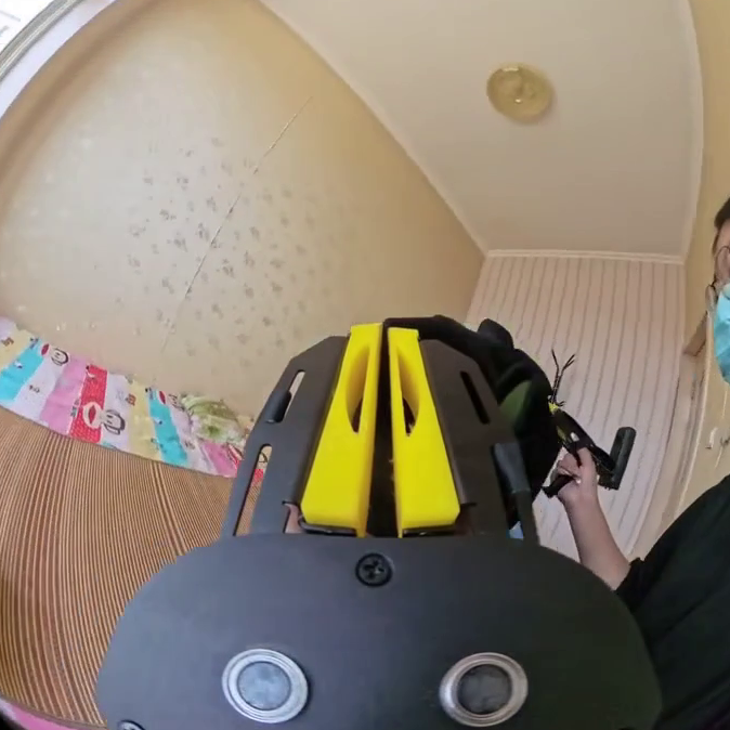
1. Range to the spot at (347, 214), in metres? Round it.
About 2.00 m.
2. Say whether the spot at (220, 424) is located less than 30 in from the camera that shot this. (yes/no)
No.
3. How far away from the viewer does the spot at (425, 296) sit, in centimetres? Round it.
About 275 cm.
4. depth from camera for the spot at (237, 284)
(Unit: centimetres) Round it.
About 167 cm.
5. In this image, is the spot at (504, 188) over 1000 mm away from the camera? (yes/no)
Yes.
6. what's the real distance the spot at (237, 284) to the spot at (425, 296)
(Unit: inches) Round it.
About 67 in.
